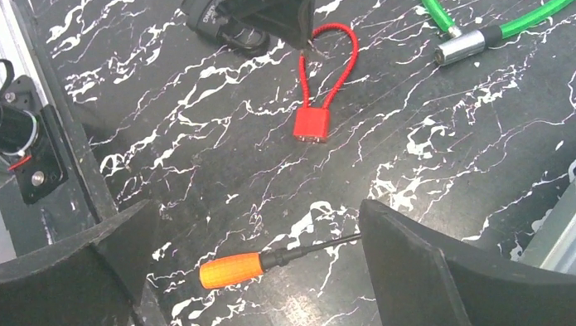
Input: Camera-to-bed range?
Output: bed not visible
Input: So how far away from us is the spot at (493,52) in this picture?
Output: 36 centimeters
Input: Measured from the camera, is the spot at (128,62) farther than the spot at (334,155)?
Output: yep
Input: i need the depth for the orange-handled screwdriver
Output: 35 centimeters
